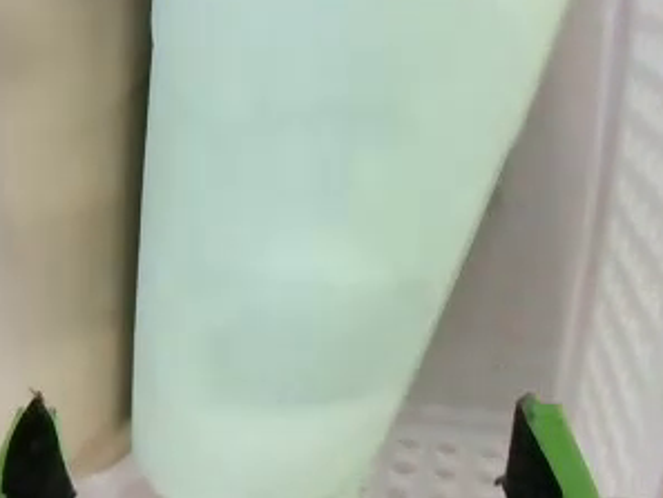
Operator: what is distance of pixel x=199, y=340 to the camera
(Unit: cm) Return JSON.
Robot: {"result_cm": 16.4}
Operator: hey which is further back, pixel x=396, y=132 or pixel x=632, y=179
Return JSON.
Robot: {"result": "pixel x=632, y=179"}
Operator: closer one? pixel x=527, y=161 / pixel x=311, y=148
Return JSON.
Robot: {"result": "pixel x=311, y=148"}
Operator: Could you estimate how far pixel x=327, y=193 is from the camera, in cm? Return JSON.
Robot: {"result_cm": 14.0}
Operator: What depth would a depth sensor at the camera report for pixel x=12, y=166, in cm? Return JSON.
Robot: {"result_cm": 14.8}
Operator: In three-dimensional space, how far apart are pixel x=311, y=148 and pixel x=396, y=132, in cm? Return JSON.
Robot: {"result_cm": 1.5}
